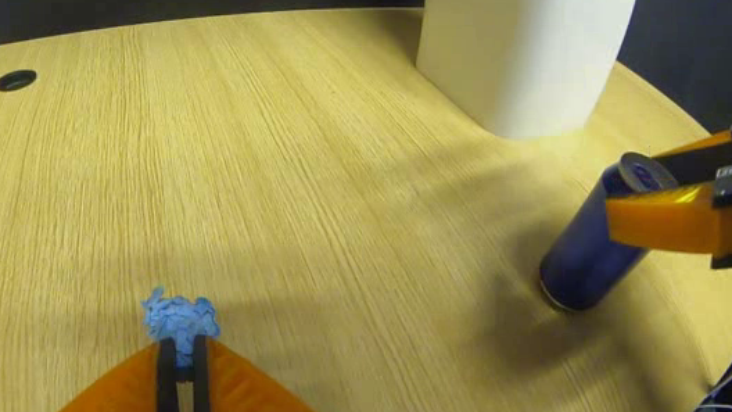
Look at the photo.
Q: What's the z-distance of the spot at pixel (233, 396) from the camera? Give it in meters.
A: 0.108 meters
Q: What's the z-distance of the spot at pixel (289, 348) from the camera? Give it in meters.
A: 0.259 meters
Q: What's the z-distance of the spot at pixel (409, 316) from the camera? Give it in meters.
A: 0.296 meters
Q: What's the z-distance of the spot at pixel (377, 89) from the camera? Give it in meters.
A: 0.501 meters
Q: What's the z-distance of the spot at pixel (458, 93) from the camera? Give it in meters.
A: 0.492 meters
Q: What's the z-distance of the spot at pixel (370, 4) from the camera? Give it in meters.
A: 0.639 meters
